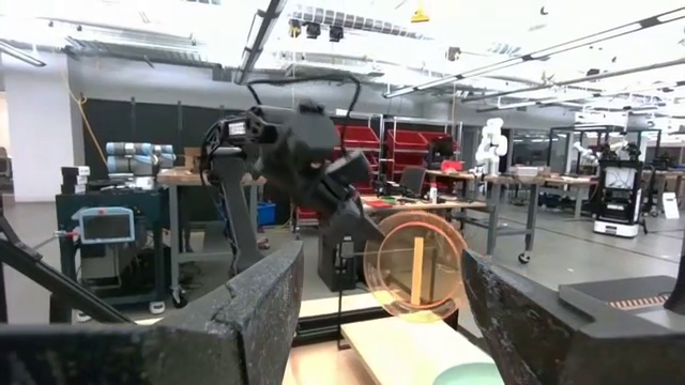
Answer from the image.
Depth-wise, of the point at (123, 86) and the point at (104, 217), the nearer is the point at (104, 217).
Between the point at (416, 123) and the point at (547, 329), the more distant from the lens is the point at (416, 123).
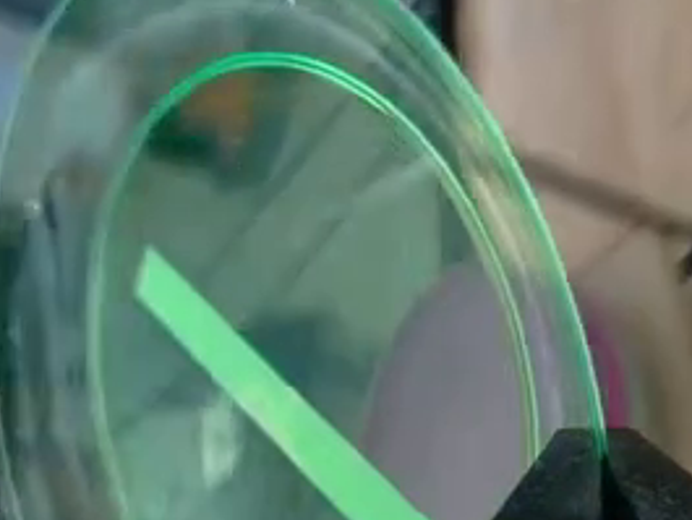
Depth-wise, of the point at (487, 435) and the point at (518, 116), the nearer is the point at (487, 435).
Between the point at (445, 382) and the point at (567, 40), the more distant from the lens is the point at (567, 40).
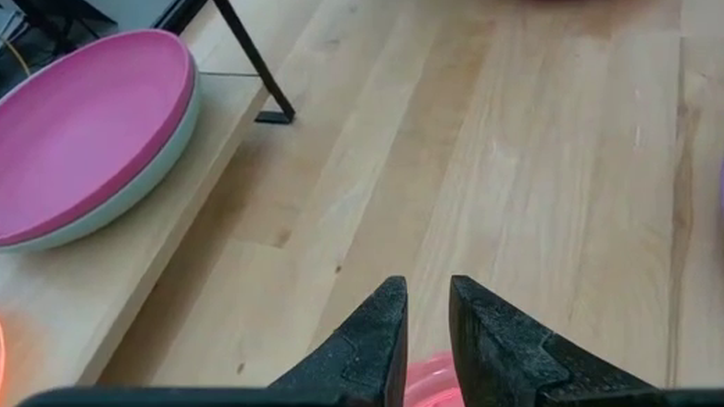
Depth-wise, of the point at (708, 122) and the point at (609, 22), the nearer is the point at (708, 122).
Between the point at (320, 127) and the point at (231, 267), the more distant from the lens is the point at (320, 127).
